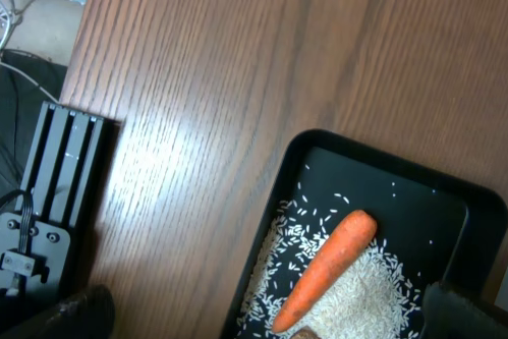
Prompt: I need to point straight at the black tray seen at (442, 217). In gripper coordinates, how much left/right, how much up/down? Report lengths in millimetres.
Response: The alignment correction needed for the black tray seen at (442, 217) in the gripper's frame is 158 mm to the right and 86 mm down.

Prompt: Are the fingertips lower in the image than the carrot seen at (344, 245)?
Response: Yes.

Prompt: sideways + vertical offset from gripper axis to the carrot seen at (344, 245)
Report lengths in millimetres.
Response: The in-plane displacement from the gripper axis to the carrot seen at (344, 245) amounts to 64 mm to the right and 96 mm down.

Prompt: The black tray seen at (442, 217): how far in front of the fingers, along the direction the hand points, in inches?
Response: 7.3 in along the approach axis.

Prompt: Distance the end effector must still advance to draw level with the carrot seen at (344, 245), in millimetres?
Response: It's 156 mm.

